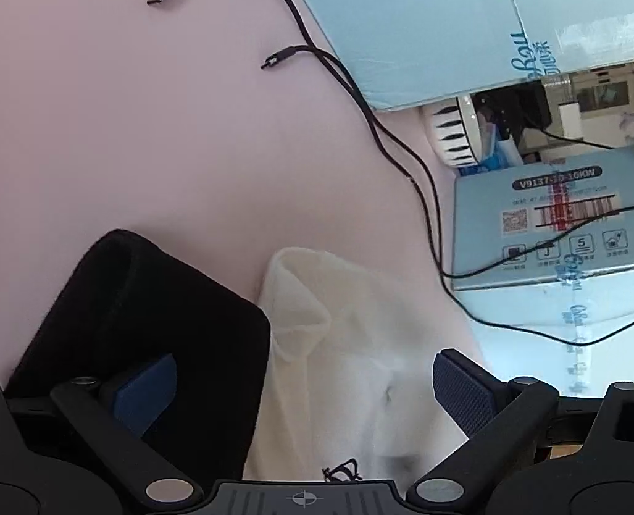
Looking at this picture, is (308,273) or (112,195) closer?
(112,195)

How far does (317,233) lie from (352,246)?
0.043 meters

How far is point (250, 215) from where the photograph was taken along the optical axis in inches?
8.58

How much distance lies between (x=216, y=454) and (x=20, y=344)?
0.080 m

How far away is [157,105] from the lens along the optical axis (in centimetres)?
17.3

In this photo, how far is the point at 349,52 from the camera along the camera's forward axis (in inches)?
12.76

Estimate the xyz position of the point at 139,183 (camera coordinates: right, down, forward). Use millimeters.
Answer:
(-67, -28, 163)

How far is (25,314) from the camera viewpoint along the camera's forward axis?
4.63 inches

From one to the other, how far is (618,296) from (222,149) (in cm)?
45.9

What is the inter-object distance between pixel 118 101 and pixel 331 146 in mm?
168

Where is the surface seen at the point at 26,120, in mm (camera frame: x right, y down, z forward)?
(-93, -44, 122)

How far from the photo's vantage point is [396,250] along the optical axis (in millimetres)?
374

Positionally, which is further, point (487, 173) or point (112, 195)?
point (487, 173)

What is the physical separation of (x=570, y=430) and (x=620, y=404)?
0.013m

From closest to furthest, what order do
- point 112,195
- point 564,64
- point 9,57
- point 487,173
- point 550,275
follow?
point 9,57 → point 112,195 → point 564,64 → point 550,275 → point 487,173

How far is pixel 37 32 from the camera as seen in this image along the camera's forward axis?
0.124 meters

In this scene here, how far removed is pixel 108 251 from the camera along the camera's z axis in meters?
0.138

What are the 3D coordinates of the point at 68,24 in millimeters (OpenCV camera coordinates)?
(-91, -85, 135)

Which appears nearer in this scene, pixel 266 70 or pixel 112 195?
pixel 112 195

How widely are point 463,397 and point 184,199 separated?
0.426 ft

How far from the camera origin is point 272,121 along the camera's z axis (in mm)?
244

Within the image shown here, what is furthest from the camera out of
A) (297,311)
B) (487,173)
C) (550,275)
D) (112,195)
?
(487,173)

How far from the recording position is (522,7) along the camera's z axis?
0.256 metres
